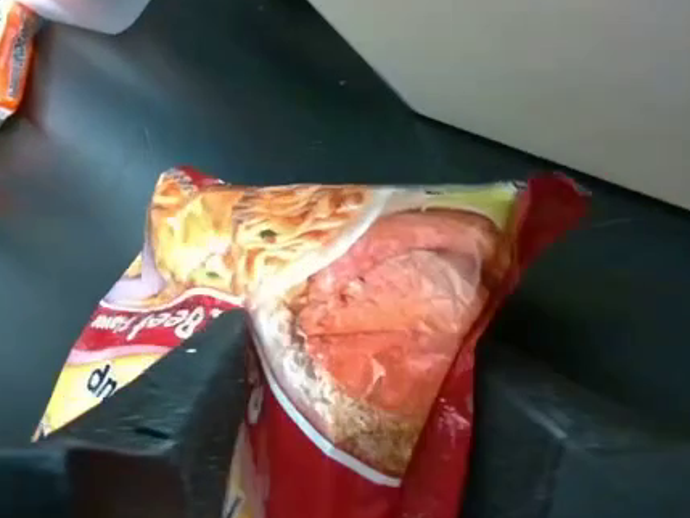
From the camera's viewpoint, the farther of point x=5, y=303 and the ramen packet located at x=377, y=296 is point x=5, y=303.
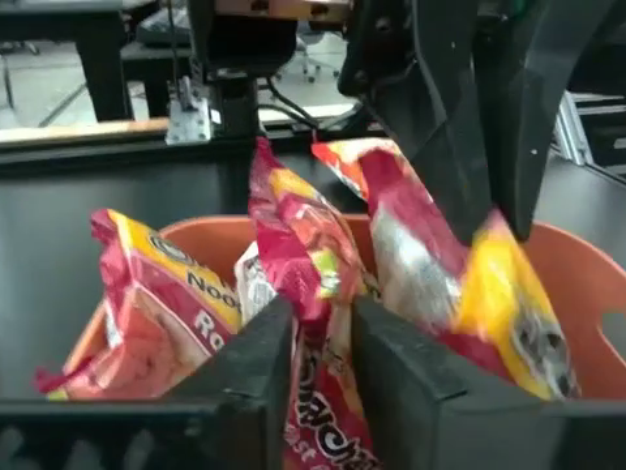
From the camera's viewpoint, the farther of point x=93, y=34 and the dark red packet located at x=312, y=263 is point x=93, y=34.
